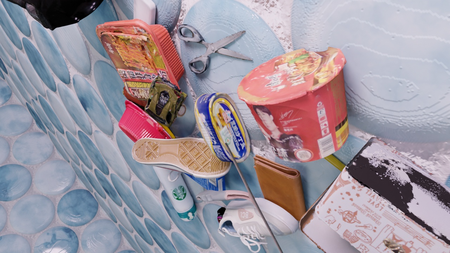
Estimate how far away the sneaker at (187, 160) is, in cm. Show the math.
Edges: (135, 142), (230, 165)
Actual span parallel to the image plane ≈ 23.2 cm
Apparent span = √((230 − 135)² + (165 − 142)²) = 98 px
Focal length ≈ 320 px
Depth = focal length × actual span ÷ apparent span = 320 × 23.2 ÷ 98 = 75.8 cm
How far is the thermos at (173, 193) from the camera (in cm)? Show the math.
Edges: (163, 167), (190, 220)
Actual span parallel to the image plane ≈ 18.3 cm
Apparent span = √((190 − 163)² + (220 − 167)²) = 59 px
Depth = focal length × actual span ÷ apparent span = 320 × 18.3 ÷ 59 = 99.3 cm
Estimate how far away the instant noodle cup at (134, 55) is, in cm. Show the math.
Edges: (108, 21), (146, 100)
Actual span parallel to the image plane ≈ 18.0 cm
Apparent span = √((146 − 108)² + (100 − 21)²) = 88 px
Depth = focal length × actual span ÷ apparent span = 320 × 18.0 ÷ 88 = 65.5 cm
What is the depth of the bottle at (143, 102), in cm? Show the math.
Edges: (123, 94), (185, 111)
Actual span parallel to the image plane ≈ 16.0 cm
Apparent span = √((185 − 123)² + (111 − 94)²) = 64 px
Depth = focal length × actual span ÷ apparent span = 320 × 16.0 ÷ 64 = 80.0 cm
